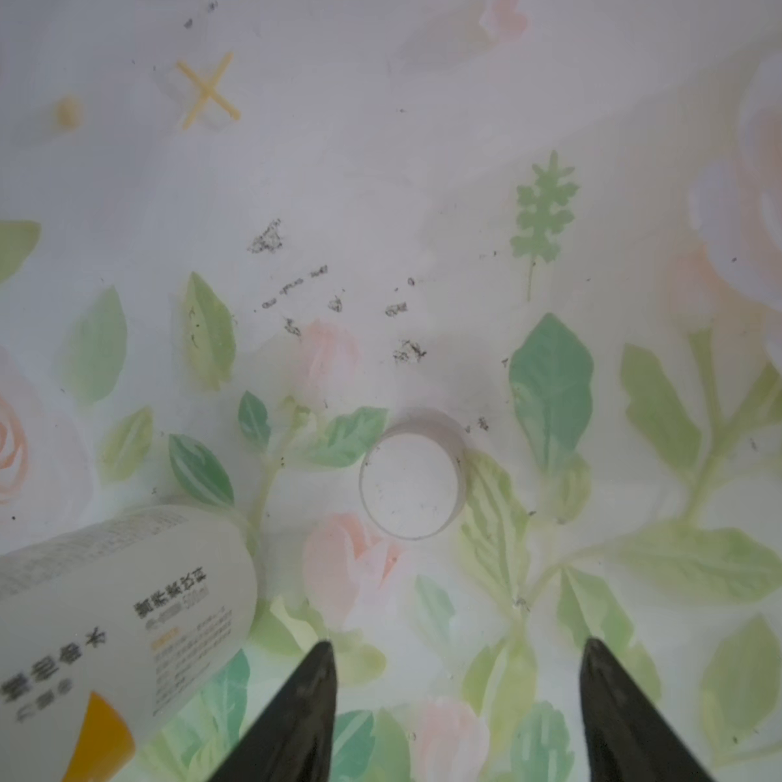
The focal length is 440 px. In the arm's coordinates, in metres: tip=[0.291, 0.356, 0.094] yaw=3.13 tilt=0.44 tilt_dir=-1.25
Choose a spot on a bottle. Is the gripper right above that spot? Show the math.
Bottle: pixel (27, 663)
Going straight down, the gripper lands at: (489, 540)
Error right in the image ~ -0.097 m
Error up in the image ~ -0.004 m
Image right, in the arm's axes = (cos(yaw), sin(yaw)) = (cos(3.13), sin(3.13)) = (-1.000, 0.012)
Image up, in the arm's axes = (-sin(yaw), cos(yaw)) = (-0.012, -1.000)
Move = error right * image right + error up * image up = -0.097 * (-1.000, 0.012) + (-0.004) * (-0.012, -1.000) = (0.097, 0.003) m
New position = tip + move = (0.291, 0.356) + (0.097, 0.003) = (0.388, 0.359) m
Length of the move = sqrt(0.097**2 + 0.003**2) = 0.097 m
Lined up (within 0.02 m)? 0.097 >= 0.02, so no
